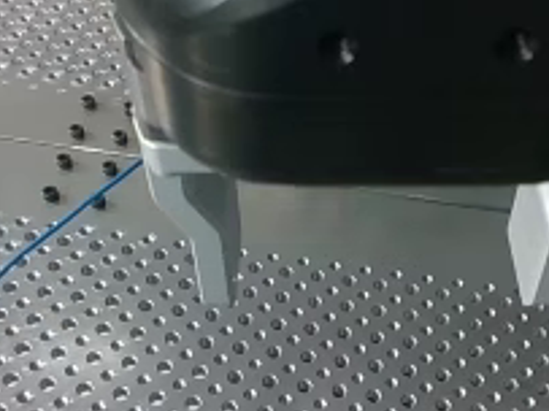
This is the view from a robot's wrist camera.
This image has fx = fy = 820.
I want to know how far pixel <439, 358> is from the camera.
479 mm
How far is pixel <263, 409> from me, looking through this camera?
450 mm
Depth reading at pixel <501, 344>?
488 mm
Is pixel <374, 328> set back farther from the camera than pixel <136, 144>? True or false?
False
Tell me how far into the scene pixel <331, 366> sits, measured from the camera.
471 mm
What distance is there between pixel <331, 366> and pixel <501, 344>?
107 mm
